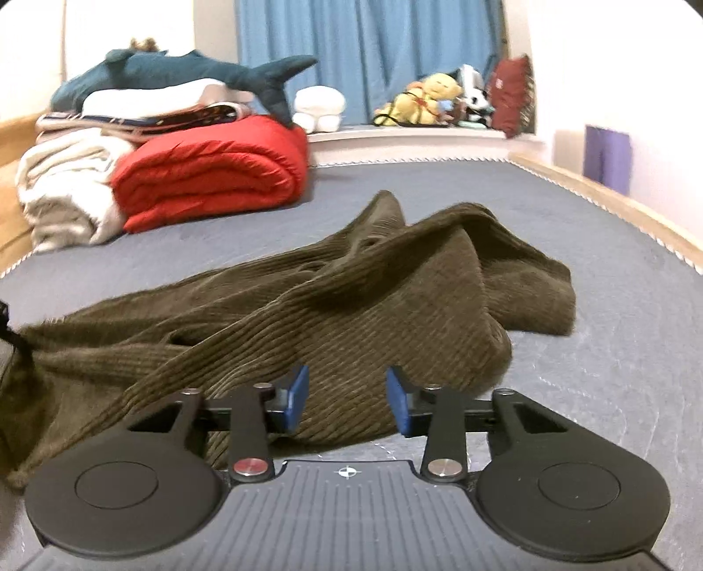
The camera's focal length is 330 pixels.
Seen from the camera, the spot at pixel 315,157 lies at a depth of 127.9 centimetres.
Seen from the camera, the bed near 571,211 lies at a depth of 67.0 centimetres.
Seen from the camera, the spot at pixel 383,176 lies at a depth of 108.1 centimetres.
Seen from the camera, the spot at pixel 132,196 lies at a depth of 81.7 centimetres.
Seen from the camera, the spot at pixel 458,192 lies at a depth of 83.7 centimetres.
